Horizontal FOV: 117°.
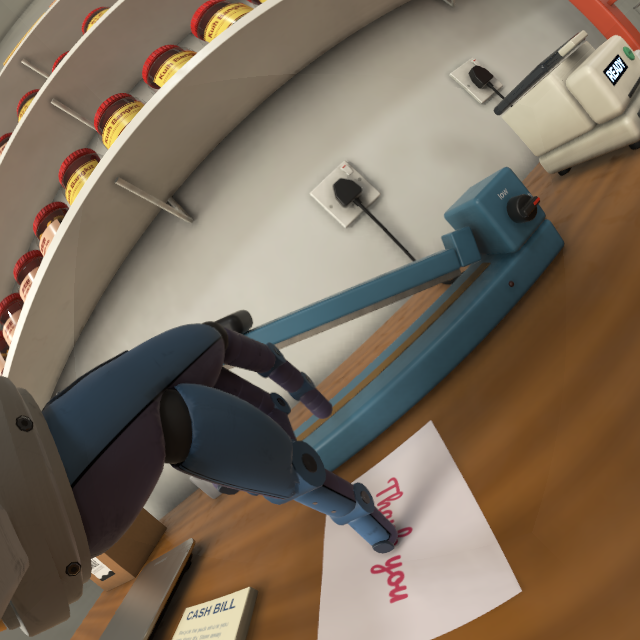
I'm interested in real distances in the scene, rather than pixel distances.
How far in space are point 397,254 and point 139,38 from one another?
682 mm

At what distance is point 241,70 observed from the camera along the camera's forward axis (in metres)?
0.359

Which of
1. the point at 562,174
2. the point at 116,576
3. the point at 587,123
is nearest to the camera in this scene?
the point at 587,123

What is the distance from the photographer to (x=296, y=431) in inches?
12.29

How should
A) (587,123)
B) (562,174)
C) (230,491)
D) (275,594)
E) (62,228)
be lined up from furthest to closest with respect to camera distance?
(62,228), (562,174), (587,123), (275,594), (230,491)

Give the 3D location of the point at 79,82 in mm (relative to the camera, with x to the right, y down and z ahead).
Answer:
(-463, -457, 350)

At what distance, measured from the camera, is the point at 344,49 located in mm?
449

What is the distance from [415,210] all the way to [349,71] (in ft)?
0.990

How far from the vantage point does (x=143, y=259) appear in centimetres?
53.8

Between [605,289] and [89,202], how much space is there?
1.831 feet

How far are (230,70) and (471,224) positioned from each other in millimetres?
397

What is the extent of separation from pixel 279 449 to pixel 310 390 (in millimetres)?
103

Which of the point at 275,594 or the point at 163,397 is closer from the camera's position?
the point at 163,397

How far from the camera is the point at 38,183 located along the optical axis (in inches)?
17.70

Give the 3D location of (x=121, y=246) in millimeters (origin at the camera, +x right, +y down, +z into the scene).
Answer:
(-371, -137, 495)

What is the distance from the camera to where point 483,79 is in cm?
41.3

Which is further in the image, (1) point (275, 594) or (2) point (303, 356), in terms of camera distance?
(2) point (303, 356)

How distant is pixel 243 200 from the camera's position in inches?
20.13

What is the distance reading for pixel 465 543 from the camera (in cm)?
9.9

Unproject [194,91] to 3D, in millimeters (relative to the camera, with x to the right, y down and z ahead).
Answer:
(-175, -318, 331)

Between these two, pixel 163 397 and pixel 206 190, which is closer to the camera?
pixel 163 397

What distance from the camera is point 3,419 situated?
0.109 feet

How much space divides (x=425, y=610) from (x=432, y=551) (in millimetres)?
30
